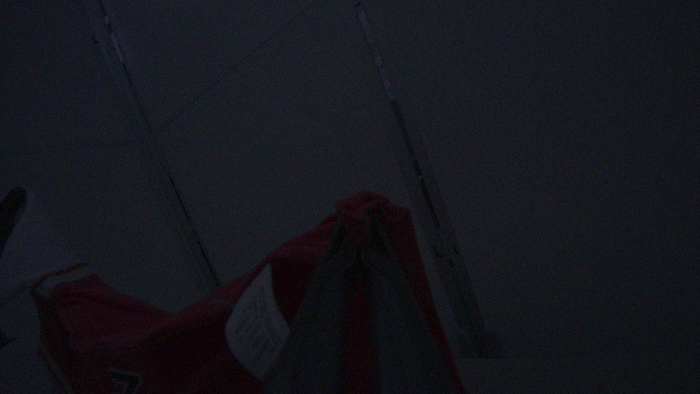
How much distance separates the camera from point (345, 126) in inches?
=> 30.5 inches
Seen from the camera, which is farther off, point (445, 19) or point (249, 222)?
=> point (249, 222)
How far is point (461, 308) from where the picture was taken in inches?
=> 29.8 inches
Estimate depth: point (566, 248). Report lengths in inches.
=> 24.0 inches
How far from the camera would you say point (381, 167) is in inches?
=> 29.8 inches
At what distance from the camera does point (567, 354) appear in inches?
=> 25.6 inches
